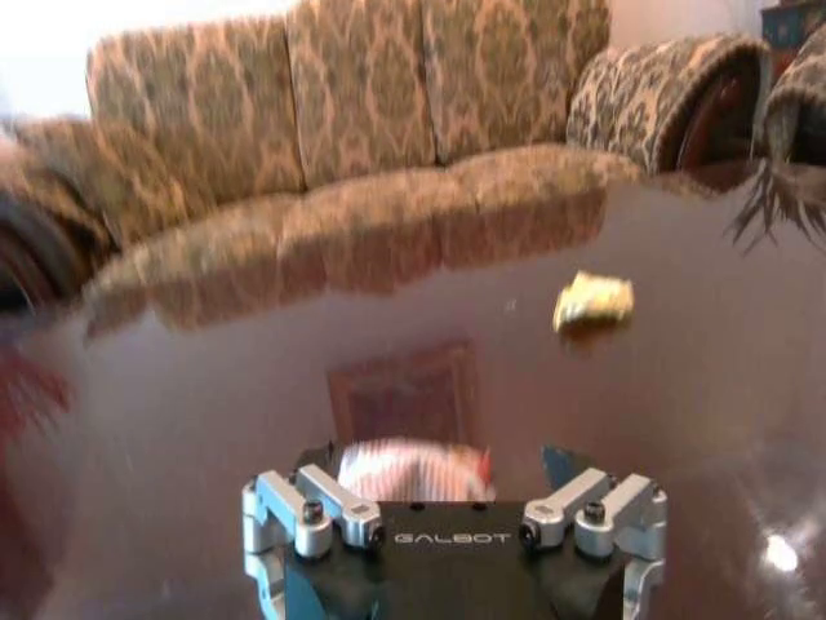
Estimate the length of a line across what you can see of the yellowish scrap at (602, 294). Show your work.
Real span ≈ 7.6 cm
Edges: (556, 303), (631, 290)
Span in pixels = √((631 − 556)² + (303 − 290)²) = 76 px
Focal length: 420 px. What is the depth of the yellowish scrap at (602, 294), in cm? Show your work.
Depth = focal length × real span / span in pixels = 420 × 7.6 / 76 = 42.0 cm
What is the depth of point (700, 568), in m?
0.193
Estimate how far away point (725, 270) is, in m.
0.443
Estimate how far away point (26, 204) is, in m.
1.073
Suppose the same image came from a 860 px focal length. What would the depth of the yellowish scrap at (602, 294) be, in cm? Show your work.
Depth = focal length × real span / span in pixels = 860 × 7.6 / 76 = 86.0 cm
